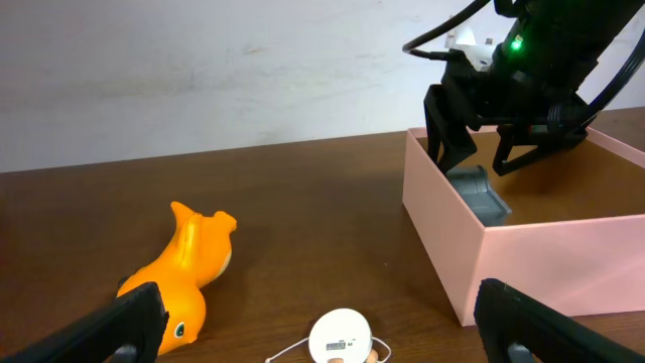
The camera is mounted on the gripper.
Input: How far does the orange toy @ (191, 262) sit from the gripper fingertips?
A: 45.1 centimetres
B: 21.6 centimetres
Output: B: 21.6 centimetres
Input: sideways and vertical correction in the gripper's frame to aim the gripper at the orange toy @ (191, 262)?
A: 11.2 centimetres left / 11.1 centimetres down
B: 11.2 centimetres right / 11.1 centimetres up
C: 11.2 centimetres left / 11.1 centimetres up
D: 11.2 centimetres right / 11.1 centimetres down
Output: A: 11.2 centimetres left / 11.1 centimetres down
